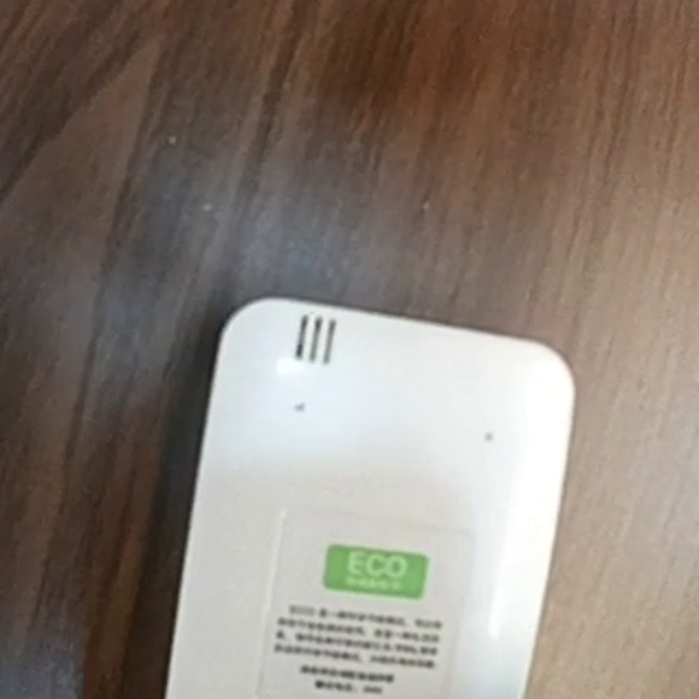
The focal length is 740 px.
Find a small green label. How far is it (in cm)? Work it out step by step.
Pixel: (365, 570)
Edge pixels: (325, 566), (425, 577)
Span in pixels = √((425 − 325)² + (577 − 566)²) = 101 px
Real span ≈ 1.5 cm
Distance from the camera = focal length × real span ÷ span in pixels = 740 × 1.5 ÷ 101 = 11.0 cm
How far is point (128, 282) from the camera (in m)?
0.125
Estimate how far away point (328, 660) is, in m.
0.102
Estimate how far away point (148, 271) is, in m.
0.125
